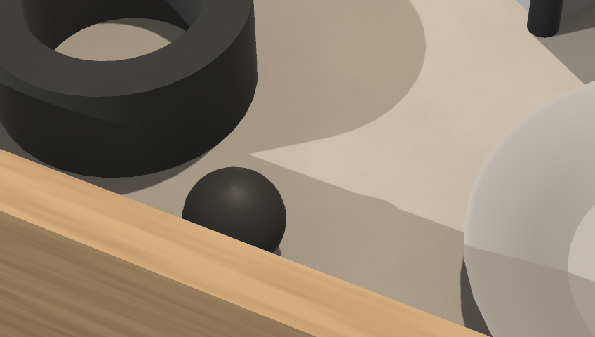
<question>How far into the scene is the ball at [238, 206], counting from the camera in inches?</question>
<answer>20.7 inches</answer>
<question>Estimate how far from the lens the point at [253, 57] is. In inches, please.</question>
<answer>23.7 inches</answer>
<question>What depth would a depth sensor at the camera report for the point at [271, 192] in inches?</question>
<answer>21.1 inches</answer>
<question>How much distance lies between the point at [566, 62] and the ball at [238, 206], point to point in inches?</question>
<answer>7.1 inches</answer>
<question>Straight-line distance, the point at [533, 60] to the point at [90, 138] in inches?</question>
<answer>7.8 inches</answer>
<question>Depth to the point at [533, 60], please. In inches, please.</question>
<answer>24.7 inches</answer>
